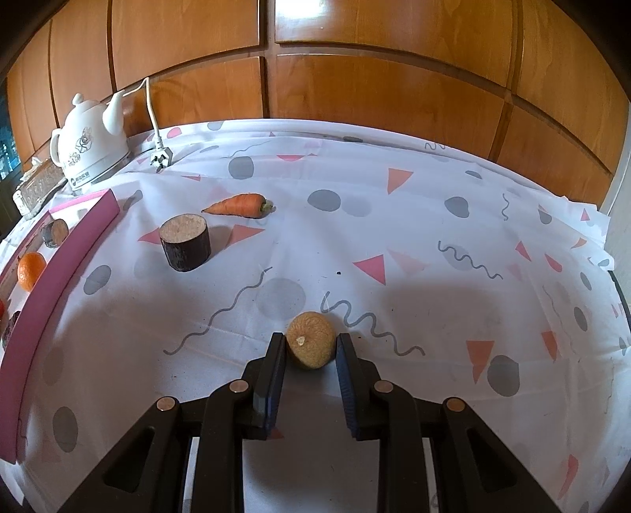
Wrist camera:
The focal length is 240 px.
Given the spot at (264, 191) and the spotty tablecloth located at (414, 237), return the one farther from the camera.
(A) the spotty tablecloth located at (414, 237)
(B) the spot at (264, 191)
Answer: B
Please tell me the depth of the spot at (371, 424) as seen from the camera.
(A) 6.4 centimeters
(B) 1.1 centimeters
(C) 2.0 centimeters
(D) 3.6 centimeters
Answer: A
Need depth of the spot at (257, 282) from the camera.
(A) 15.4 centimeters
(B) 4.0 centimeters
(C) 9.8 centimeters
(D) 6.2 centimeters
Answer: A
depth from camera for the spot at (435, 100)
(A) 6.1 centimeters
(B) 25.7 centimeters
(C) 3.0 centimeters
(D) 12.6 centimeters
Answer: B
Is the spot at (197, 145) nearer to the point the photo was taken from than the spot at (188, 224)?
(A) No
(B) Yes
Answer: A
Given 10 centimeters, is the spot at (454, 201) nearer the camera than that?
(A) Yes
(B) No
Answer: B
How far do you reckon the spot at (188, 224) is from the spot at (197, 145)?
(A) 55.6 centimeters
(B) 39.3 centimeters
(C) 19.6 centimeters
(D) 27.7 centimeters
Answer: D
